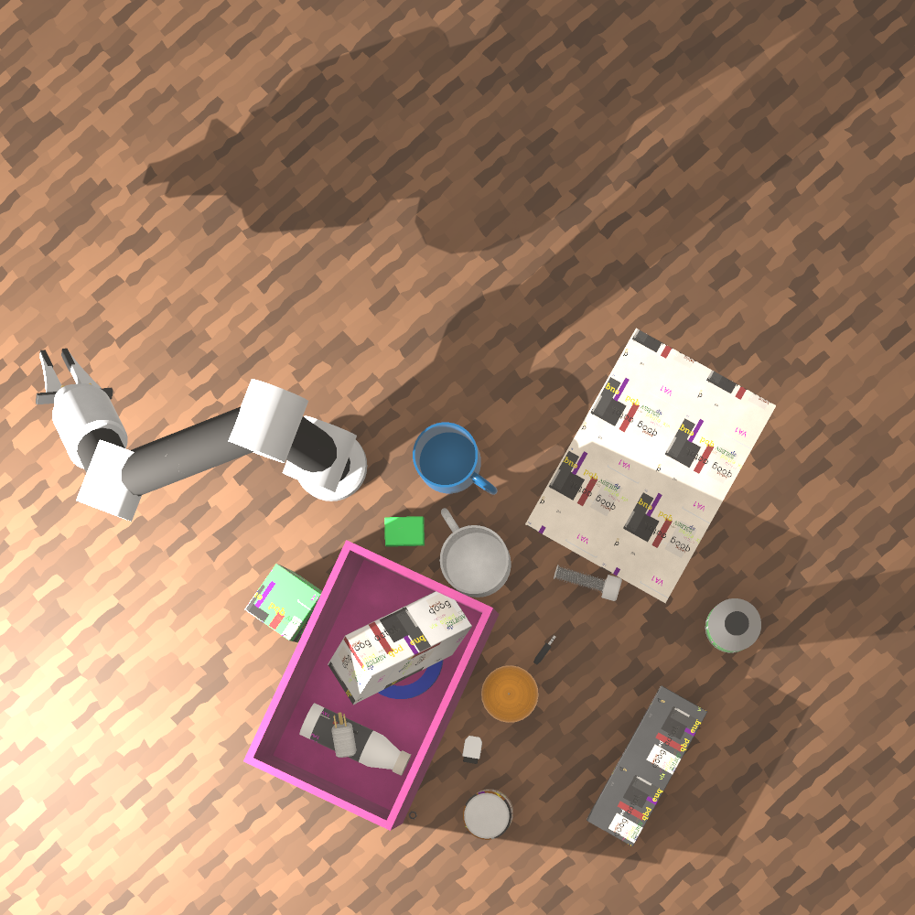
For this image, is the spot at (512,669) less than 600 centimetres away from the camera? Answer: yes
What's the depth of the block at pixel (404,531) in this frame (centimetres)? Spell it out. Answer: three hundred sixty-nine centimetres
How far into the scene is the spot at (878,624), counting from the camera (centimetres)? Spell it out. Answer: three hundred sixty-eight centimetres
